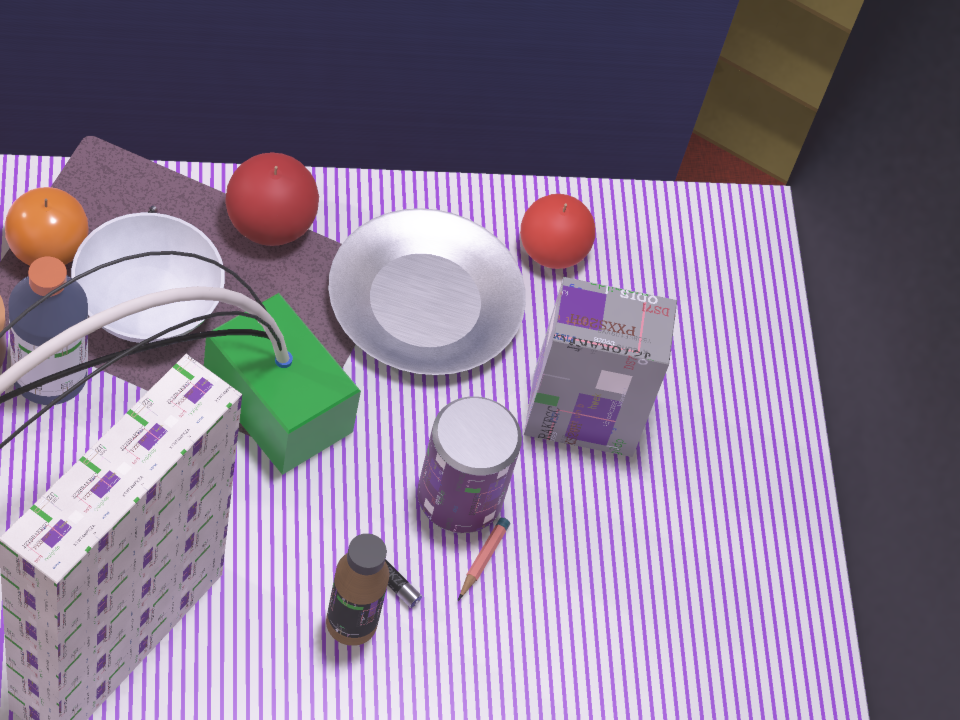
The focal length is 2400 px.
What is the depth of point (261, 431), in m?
2.019
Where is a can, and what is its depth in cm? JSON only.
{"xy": [468, 464], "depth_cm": 193.6}
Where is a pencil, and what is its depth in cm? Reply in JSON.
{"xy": [485, 554], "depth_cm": 200.9}
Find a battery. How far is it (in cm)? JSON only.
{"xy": [402, 587], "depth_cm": 197.8}
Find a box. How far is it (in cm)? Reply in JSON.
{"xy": [600, 366], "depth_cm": 197.7}
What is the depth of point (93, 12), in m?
2.490
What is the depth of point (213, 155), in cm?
271.3
